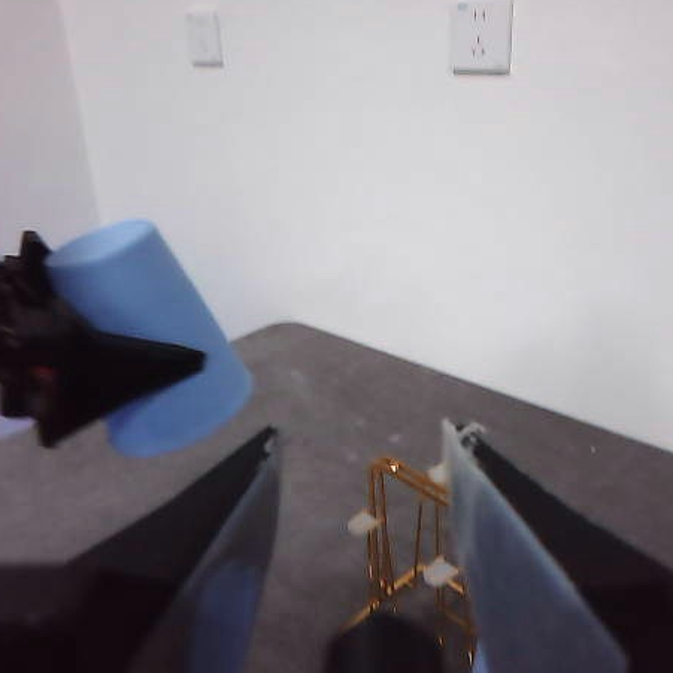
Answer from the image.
The blue cup near (118, 273) is the target; the vertical direction the wall socket near (479, 38) needs to travel in the image is down.
Camera depth of the wall socket near (479, 38) relative to the blue cup near (118, 273): farther.
The side of the image the blue cup near (118, 273) must move toward to reach the wall socket near (479, 38) is the right.
